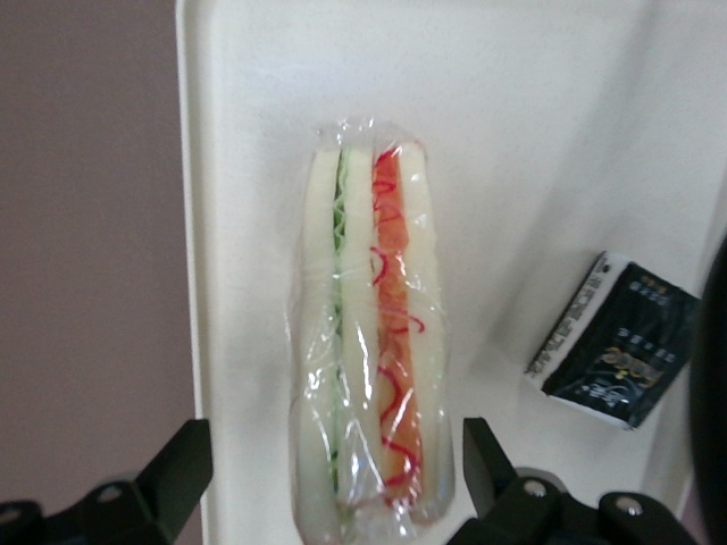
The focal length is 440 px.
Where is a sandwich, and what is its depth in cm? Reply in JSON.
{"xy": [368, 341], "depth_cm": 14.0}
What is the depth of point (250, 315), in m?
0.213
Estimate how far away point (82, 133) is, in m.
0.191
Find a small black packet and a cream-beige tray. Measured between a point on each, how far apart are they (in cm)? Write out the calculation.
Small black packet: at (619, 359), depth ≈ 19.5 cm
Cream-beige tray: at (501, 126), depth ≈ 19.4 cm
Gap in the image plane ≈ 11.7 cm
Depth gap = 19.5 - 19.4 = 0.1 cm
Total distance = √(gap in the image plane² + depth gap²) = √(11.7² + 0.1²) = 11.7 cm
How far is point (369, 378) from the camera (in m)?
0.137
